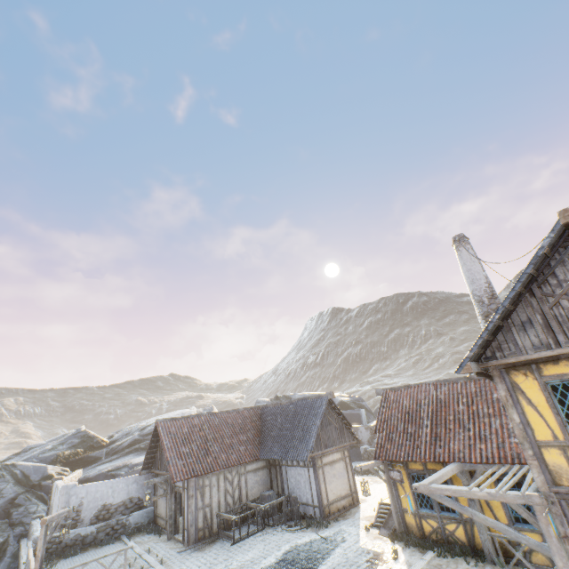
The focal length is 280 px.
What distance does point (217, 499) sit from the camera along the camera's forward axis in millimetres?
15562

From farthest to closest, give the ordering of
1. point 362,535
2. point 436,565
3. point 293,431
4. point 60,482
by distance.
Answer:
point 60,482 > point 293,431 > point 362,535 > point 436,565

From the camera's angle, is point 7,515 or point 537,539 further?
point 7,515

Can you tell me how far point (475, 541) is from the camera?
1008cm

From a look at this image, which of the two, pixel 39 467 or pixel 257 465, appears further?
pixel 39 467

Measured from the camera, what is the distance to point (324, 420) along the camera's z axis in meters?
17.1

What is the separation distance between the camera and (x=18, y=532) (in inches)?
762

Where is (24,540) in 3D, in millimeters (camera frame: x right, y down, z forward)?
(-17267, 16972, 18891)

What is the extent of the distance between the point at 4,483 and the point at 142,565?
17.8 m

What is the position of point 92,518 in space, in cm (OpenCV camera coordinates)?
(-1145, 1393, 1692)

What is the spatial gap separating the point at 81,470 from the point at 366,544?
87.5 feet

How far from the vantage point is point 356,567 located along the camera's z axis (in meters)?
10.3

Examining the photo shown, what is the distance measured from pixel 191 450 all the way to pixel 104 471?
14.5m

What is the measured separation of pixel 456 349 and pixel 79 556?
260 feet

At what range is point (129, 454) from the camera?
95.9 ft

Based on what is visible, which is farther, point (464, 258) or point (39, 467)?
point (39, 467)

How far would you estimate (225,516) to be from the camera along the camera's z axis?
14.5m

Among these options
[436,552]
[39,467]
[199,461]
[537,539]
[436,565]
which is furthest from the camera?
[39,467]

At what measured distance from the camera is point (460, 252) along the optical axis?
1362cm

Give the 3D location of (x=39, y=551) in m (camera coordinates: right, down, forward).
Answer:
(-9.17, 10.01, 10.66)

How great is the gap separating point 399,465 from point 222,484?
9.81m

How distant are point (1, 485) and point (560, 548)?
1302 inches

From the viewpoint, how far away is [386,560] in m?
10.5
